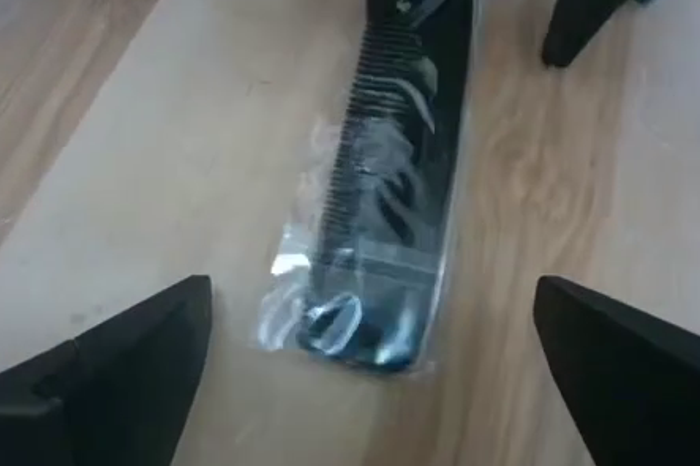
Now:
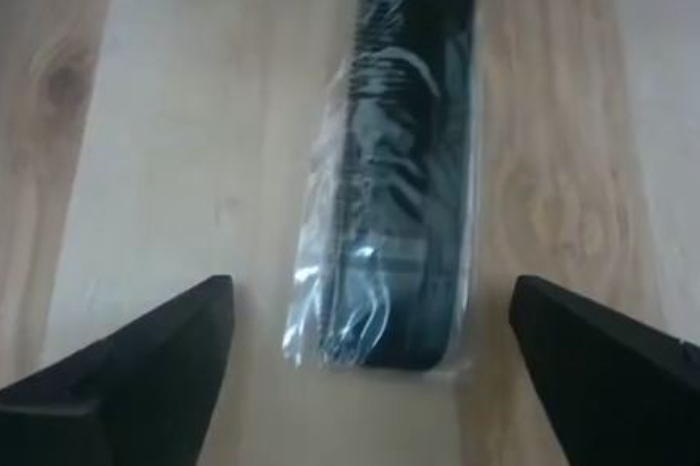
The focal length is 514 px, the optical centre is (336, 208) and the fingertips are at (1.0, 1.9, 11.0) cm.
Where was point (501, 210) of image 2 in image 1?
[487, 163]
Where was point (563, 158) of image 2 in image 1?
[552, 138]
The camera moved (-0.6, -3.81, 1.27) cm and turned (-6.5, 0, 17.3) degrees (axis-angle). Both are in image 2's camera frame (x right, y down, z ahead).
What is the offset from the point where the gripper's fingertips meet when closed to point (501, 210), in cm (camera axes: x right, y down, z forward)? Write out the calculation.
Same point in image 1: (487, 163)
Lens distortion: small
Corrected for the turn = (487, 163) rotated by (6.5, 0, -17.3) degrees = (461, 60)
Parallax in y = 60 − 210 = -150 px
Pixels from centre = 60 − 208 = -148 px
Depth = (focal length × move down − pixels from centre × move ahead) ÷ parallax = (514 × (-3.81) − (-148) × 1.27) ÷ (-150) = (-1958.34 − (-187.96)) ÷ (-150) = -1770.38 ÷ (-150) = 11.8 cm
Right of the camera = (x − centre x) × depth ÷ focal length = (501 − 336) × 11.8 ÷ 514 = 3.8 cm
Down from the camera = (y − centre y) × depth ÷ focal length = (210 − 208) × 11.8 ÷ 514 = 0.0 cm
From the fingertips = (right, down, depth) − fingertips = (3.8, 0.0, 11.8) − (1.0, 1.9, 11.0) = (2.8, -1.9, 0.8) cm
Between the fingers? maybe
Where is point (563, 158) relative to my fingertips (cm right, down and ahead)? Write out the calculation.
Same point in image 1: (552, 138)
Lens distortion: small
Corrected for the turn = (552, 138) rotated by (6.5, 0, -17.3) degrees = (518, 15)
Parallax in y = 15 − 158 = -143 px
Pixels from centre = 15 − 208 = -193 px
Depth = (focal length × move down − pixels from centre × move ahead) ÷ parallax = (514 × (-3.81) − (-193) × 1.27) ÷ (-143) = (-1958.34 − (-245.11)) ÷ (-143) = -1713.23 ÷ (-143) = 12.0 cm
Right of the camera = (x − centre x) × depth ÷ focal length = (563 − 336) × 12.0 ÷ 514 = 5.3 cm
Down from the camera = (y − centre y) × depth ÷ focal length = (158 − 208) × 12.0 ÷ 514 = -1.2 cm
From the fingertips = (right, down, depth) − fingertips = (5.3, -1.2, 12.0) − (1.0, 1.9, 11.0) = (4.3, -3.1, 1.0) cm
Between the fingers? no
